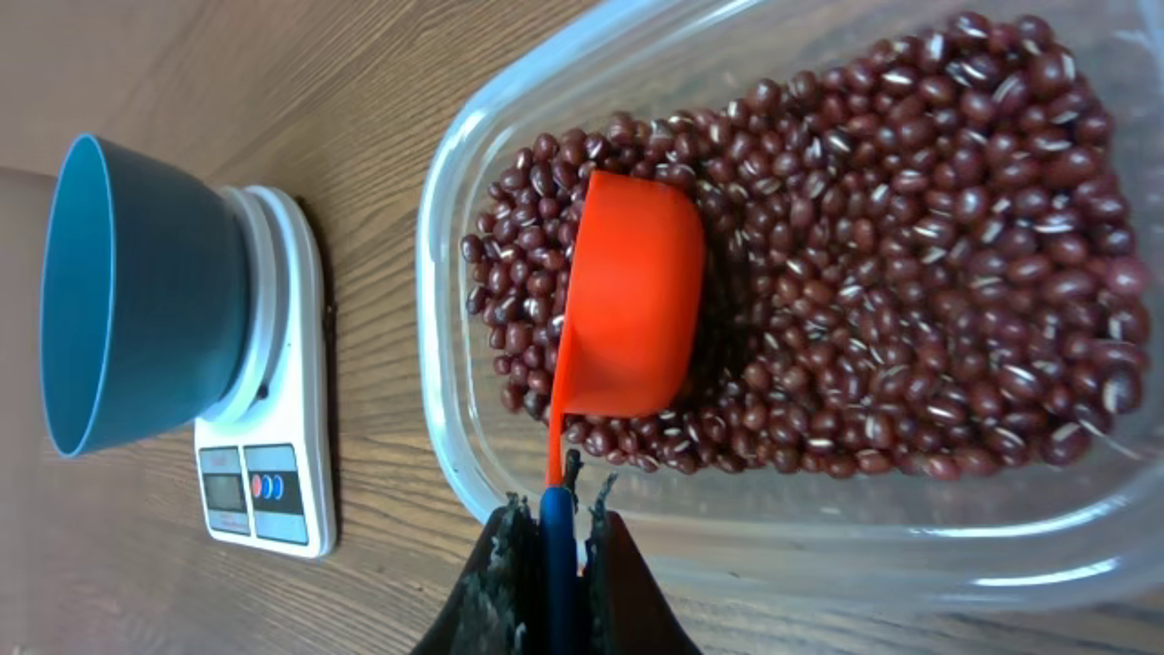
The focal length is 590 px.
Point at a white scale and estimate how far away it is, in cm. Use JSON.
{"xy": [260, 433], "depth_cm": 34.0}
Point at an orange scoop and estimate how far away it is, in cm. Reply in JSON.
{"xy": [637, 275], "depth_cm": 12.7}
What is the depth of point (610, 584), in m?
0.07
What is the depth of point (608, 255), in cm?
12.8
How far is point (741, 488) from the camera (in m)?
0.18
